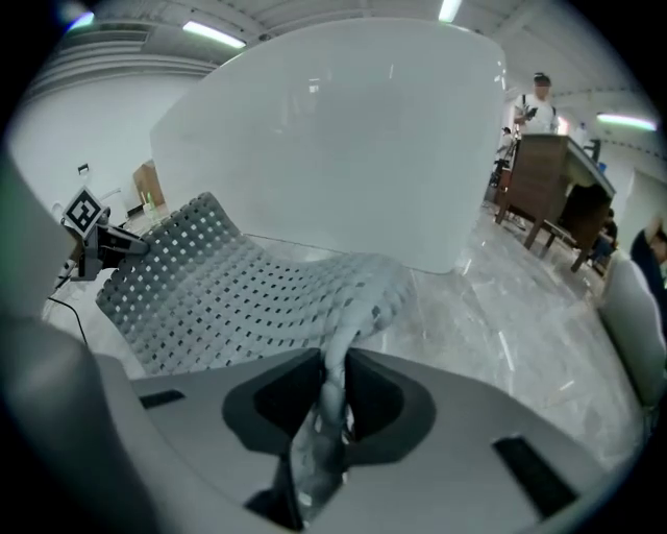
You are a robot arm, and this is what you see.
Give the 3D distance separating pixel (378, 177) and pixel (383, 240). Reply in plain English. Answer: Straight line: 0.145 m.
How much larger is the depth of pixel (224, 191) than that of pixel (406, 276)? Reply in plain English. Answer: Around 0.086 m, I think.
need distance pixel (224, 191) to pixel (444, 307)
Reply in plain English. Answer: About 0.712 m apart.
